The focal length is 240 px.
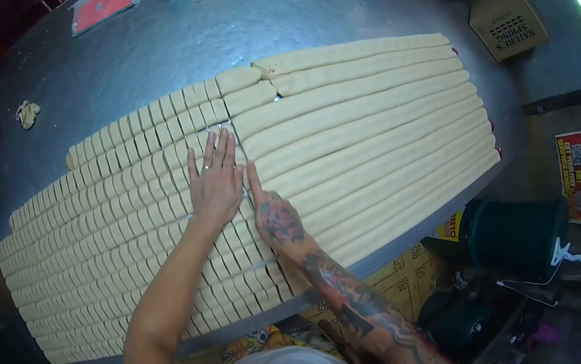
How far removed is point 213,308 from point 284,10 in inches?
30.23

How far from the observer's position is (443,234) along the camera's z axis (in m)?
1.230

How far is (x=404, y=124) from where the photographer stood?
1.891 feet

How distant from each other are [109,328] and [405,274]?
1.631m

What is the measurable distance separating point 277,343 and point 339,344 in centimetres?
18.0

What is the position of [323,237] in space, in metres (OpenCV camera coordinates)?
(0.072, 0.121, 0.518)

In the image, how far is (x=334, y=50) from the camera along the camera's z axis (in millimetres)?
541

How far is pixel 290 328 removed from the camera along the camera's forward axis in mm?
643

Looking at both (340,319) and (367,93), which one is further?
(367,93)

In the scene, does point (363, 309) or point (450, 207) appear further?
point (450, 207)

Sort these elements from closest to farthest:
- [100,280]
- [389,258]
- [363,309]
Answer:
[363,309] < [100,280] < [389,258]

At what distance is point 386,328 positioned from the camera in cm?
29.9

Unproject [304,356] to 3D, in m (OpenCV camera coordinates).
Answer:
(0.033, 0.371, 0.421)

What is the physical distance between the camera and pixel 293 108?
0.520 meters

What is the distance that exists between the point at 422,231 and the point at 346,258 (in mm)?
248

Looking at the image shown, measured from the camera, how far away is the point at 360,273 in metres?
0.558

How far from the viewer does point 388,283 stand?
1.405m

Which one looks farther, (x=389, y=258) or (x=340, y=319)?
(x=389, y=258)

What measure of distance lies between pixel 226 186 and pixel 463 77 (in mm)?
872

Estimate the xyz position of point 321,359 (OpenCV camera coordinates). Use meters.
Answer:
(0.071, 0.384, 0.420)

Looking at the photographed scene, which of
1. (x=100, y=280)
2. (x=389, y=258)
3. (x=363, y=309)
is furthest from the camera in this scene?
(x=389, y=258)

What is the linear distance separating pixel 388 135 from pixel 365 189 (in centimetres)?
15.5

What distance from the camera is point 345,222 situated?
0.530 metres
